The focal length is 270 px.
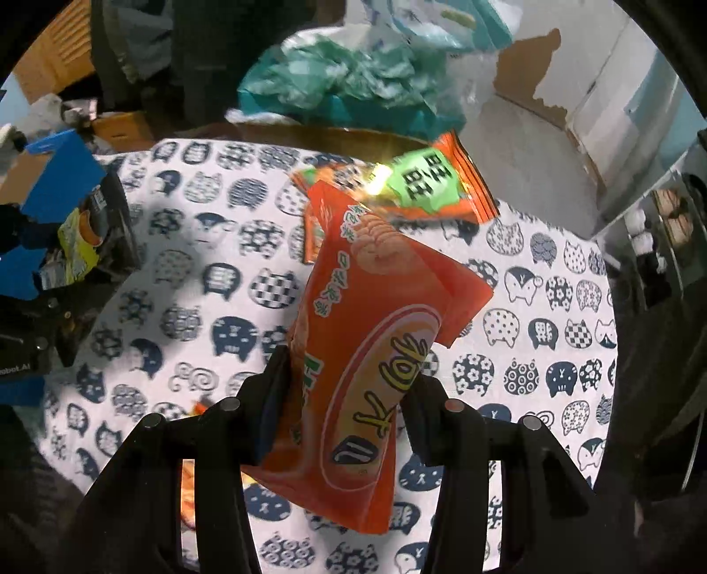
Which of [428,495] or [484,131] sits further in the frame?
[484,131]

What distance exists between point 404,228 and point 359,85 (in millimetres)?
216

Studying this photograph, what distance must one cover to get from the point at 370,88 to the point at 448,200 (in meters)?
0.21

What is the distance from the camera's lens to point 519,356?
0.21 meters

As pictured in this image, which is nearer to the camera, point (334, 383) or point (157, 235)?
point (334, 383)

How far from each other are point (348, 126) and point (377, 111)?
2.31 inches

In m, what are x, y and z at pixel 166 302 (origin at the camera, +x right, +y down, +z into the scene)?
(-0.156, 0.015, 0.206)

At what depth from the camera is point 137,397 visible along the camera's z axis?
0.17 m

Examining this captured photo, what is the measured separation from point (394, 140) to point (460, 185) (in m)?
0.24

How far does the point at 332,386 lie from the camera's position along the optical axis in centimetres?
8.4

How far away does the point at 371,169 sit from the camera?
184 mm

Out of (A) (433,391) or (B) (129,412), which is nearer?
(A) (433,391)

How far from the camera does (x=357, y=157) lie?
423 mm

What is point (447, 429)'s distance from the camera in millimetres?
68

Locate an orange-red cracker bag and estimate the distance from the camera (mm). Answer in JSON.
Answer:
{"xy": [367, 353], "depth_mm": 84}

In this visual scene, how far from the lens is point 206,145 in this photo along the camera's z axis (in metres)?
0.24

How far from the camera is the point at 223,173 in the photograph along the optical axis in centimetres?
24.2

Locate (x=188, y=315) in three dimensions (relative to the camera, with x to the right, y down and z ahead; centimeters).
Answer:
(-13.2, 2.5, 20.7)
